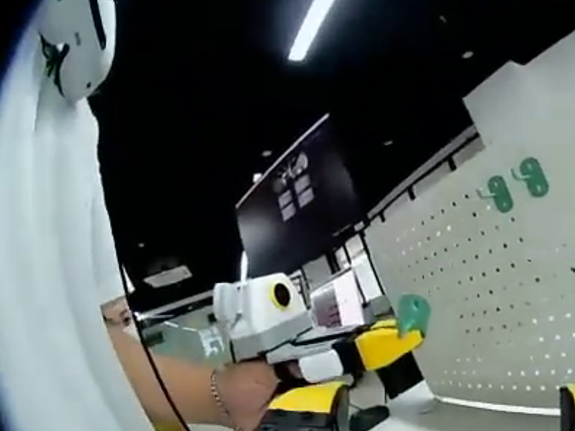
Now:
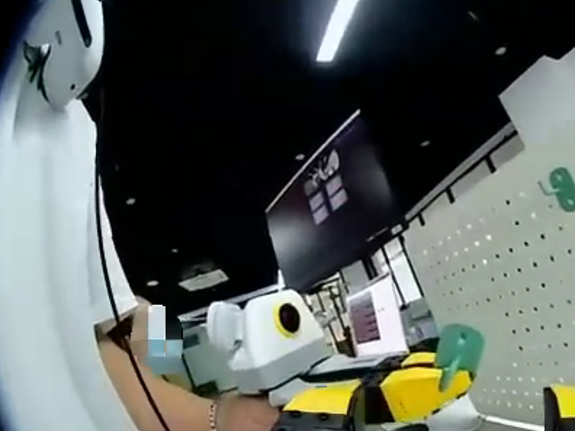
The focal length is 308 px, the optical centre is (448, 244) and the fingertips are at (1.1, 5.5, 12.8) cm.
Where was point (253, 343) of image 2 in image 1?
[253, 314]
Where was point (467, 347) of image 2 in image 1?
[419, 312]
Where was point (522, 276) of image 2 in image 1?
[474, 264]
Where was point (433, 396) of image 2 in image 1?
[394, 345]
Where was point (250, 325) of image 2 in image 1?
[251, 300]
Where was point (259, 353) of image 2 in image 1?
[258, 322]
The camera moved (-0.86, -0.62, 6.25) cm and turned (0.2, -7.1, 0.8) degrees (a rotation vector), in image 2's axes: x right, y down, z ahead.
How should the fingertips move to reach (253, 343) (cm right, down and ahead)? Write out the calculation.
Same point in image 1: (253, 314)
Lens distortion: too large to triangulate
Estimated depth ≈ 15.9 cm
Right of the camera ≈ -12.4 cm
Down from the camera ≈ 6.3 cm
Offset = (right, down, depth) - fingertips = (-12.4, 6.3, 15.9) - (1.1, 5.5, 12.8) = (-13.5, 0.8, 3.1) cm
Would closing now pinch that exact spot? no
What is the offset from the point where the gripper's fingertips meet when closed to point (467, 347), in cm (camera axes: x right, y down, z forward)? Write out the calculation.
Same point in image 1: (419, 312)
Lens distortion: too large to triangulate
Estimated depth ≈ 16.8 cm
Right of the camera ≈ 1.1 cm
Down from the camera ≈ 5.9 cm
Offset = (right, down, depth) - fingertips = (1.1, 5.9, 16.8) - (1.1, 5.5, 12.8) = (0.0, 0.4, 4.0) cm
Would closing now pinch that exact spot? no
